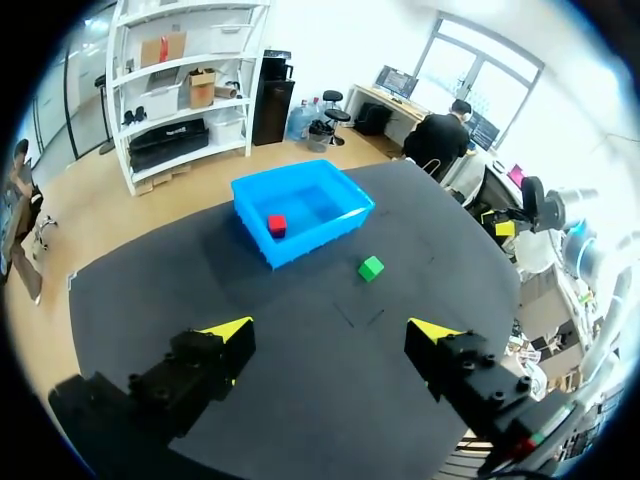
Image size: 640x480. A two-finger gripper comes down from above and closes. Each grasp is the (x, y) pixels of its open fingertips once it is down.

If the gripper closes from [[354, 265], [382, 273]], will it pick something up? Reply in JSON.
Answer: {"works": true}

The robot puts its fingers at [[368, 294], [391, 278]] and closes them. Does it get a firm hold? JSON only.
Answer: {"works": false, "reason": "misses"}

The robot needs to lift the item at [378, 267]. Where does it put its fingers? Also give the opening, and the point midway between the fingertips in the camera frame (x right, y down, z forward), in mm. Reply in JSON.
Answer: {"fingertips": [[357, 264], [378, 280]], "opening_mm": 50, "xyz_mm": [70, 51, 377]}

